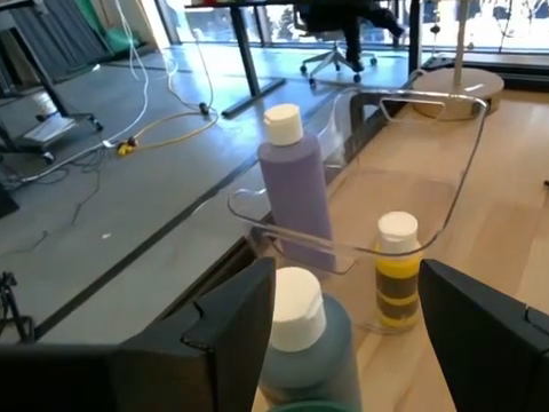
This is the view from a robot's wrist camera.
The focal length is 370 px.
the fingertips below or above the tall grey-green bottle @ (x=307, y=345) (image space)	above
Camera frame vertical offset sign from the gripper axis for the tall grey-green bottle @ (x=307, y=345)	down
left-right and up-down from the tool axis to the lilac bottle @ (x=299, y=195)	left by 0.8 inches / down by 1.4 inches
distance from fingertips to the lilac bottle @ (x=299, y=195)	7.5 inches
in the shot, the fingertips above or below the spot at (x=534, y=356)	above
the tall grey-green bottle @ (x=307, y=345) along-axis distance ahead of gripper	1.0 inches
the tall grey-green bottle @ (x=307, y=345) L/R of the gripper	left
